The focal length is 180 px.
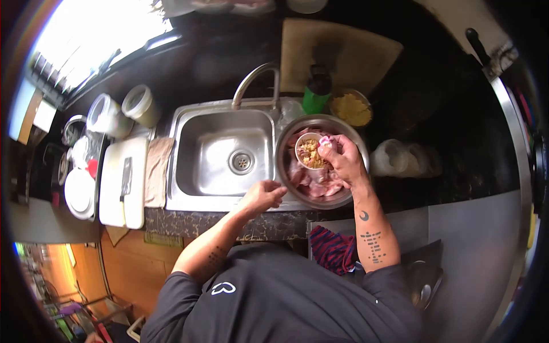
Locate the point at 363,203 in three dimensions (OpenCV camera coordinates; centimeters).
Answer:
(17.7, 6.0, 32.1)

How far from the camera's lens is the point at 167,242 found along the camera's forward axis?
1293 mm

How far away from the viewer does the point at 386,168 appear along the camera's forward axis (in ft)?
1.60

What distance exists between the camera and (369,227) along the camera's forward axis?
31.6 cm

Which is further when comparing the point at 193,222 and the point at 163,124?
the point at 163,124

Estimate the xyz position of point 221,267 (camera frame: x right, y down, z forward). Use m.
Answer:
(-0.123, 0.209, 0.339)

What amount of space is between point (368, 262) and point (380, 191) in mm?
332

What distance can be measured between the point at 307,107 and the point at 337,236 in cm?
41.7

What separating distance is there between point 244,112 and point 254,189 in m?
0.38

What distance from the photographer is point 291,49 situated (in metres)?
0.44

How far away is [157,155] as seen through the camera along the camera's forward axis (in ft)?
1.99

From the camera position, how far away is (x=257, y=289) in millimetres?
230

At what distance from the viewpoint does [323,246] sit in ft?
1.58

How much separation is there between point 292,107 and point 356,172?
32.8 centimetres

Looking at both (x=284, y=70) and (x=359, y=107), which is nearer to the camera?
(x=284, y=70)

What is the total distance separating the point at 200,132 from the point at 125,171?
400 millimetres

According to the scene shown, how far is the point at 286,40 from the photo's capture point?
408 millimetres

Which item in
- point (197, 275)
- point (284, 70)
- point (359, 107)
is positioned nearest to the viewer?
point (197, 275)

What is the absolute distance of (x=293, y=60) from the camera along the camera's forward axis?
0.48 m

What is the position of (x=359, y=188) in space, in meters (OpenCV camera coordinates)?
(0.163, 0.029, 0.315)

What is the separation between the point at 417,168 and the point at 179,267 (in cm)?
78.9

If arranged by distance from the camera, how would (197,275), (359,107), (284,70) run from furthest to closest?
(359,107) → (284,70) → (197,275)
